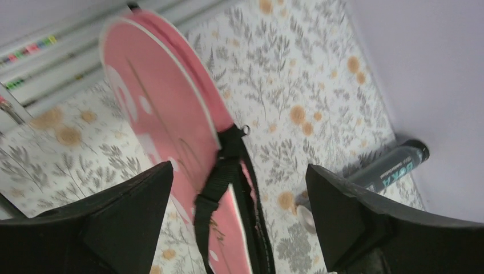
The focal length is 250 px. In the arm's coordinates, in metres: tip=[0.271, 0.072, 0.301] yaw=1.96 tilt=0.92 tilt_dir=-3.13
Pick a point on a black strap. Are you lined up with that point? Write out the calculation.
Black strap: pixel (229, 144)
Spot straight below the gripper: (165, 144)
Gap right in the picture ≈ 0.010 m
Gap up in the picture ≈ 0.014 m
Picture right, in the arm's axes = (cos(yaw), sin(yaw)) = (cos(1.96), sin(1.96)) = (-0.379, 0.925)
Picture up, in the arm's axes = (-sin(yaw), cos(yaw)) = (-0.925, -0.379)
Move = gap right × picture right + gap up × picture up = 0.010 × (-0.379, 0.925) + 0.014 × (-0.925, -0.379) = (-0.017, 0.004) m
Target = tip + move = (0.271, 0.072) + (-0.017, 0.004) = (0.254, 0.076) m
Distance to move = √((-0.017)² + 0.004²) = 0.017 m
Lined up (within 0.02 m)? 0.017 < 0.02, so yes
